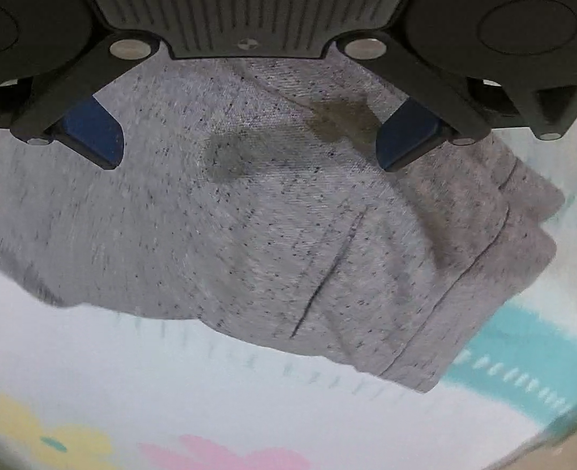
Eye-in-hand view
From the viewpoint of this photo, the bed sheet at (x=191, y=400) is 36.0cm away.
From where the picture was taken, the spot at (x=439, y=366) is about 24.1cm away.
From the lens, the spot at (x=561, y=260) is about 22.3cm away.
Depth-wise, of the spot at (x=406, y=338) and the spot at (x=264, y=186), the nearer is the spot at (x=264, y=186).
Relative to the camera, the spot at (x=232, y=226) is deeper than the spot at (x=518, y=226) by 3.6cm.
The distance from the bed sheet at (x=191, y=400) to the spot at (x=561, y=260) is 34.6cm.
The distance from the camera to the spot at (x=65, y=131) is 9.4cm.
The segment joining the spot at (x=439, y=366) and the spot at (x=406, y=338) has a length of 3.9cm.
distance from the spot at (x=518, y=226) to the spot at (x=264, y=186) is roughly 13.1cm
